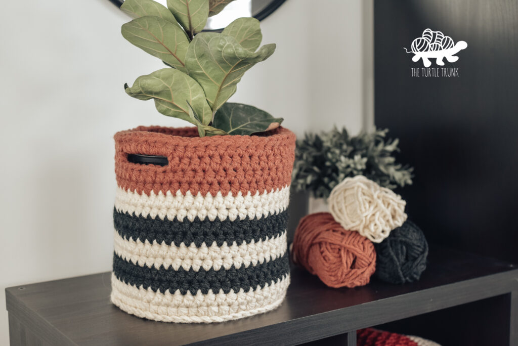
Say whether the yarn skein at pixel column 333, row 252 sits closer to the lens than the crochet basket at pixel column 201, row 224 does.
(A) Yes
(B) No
B
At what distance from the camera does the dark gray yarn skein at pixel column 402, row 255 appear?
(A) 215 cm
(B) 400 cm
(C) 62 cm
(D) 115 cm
D
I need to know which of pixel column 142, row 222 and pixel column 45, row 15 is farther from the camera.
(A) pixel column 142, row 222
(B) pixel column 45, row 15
B
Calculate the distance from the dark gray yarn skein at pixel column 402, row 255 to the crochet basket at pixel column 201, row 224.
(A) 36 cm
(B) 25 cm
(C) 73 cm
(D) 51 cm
A
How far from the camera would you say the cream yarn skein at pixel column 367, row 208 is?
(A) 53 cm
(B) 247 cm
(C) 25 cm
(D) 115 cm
D
